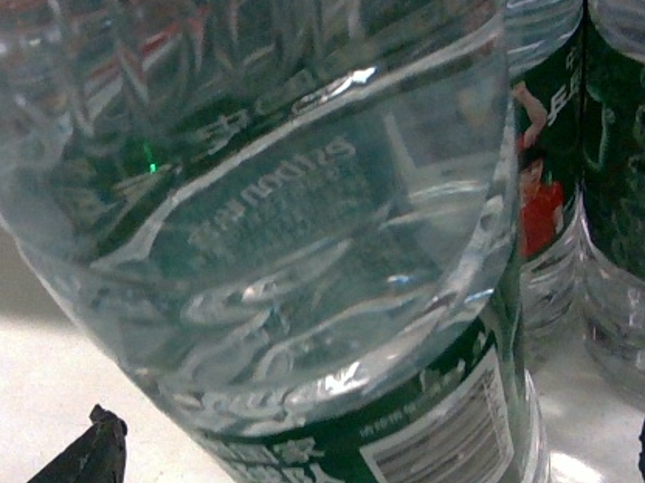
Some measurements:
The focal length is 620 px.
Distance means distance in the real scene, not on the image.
Question: Let me check the distance from the spot at (479, 403) to the spot at (486, 366).
Answer: 0.6 cm

Question: The spot at (568, 130) nearer to the lens than the spot at (486, 366)?
Answer: no

Question: i need the depth for the spot at (479, 403)
Answer: 8.0 cm

Question: Could you estimate how far the spot at (307, 443) is from the camera?
Answer: 7.0 cm

Question: What's the z-distance of the spot at (585, 78) from the camera?
Answer: 13.5 cm

Question: please estimate depth for the spot at (607, 2)
Answer: 11.5 cm

Question: Can you tell if the spot at (500, 395) is more than 5.6 cm away from the camera?
Answer: yes

Question: how far is the spot at (585, 78) from the spot at (568, 130) in real life
Answer: 1.1 cm

